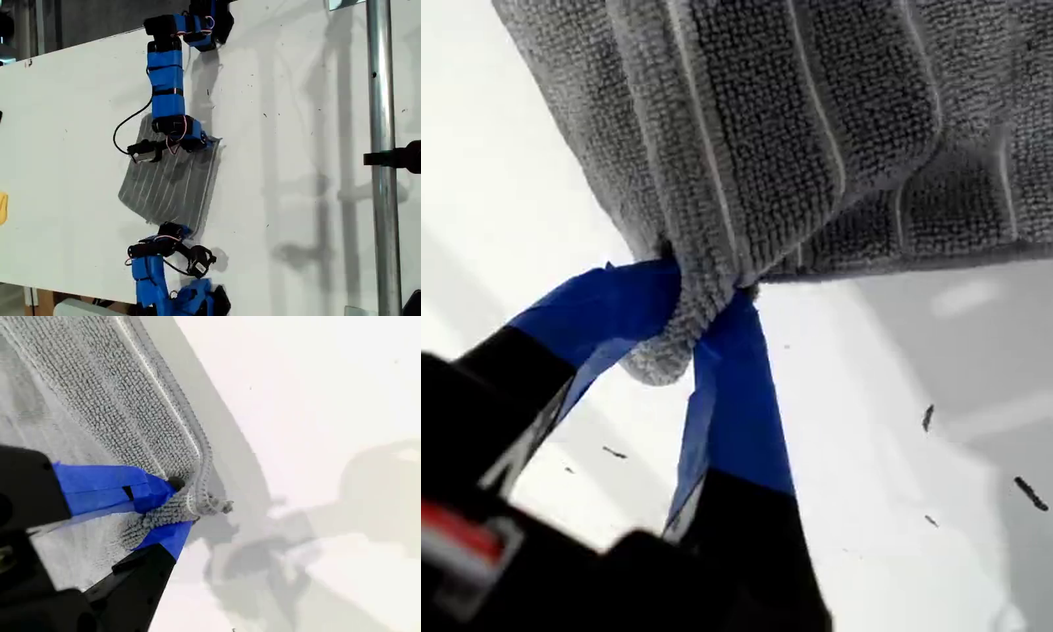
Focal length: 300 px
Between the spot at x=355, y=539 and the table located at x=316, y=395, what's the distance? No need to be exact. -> about 8 cm
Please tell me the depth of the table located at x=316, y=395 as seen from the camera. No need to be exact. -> about 15 cm
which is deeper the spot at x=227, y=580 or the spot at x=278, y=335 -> the spot at x=227, y=580
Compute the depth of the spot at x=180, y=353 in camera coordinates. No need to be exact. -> about 16 cm
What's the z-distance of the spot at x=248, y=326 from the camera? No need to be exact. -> about 15 cm
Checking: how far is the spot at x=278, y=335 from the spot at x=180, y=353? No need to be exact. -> about 5 cm
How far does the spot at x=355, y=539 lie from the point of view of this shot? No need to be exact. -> about 16 cm
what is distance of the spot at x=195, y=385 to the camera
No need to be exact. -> about 16 cm
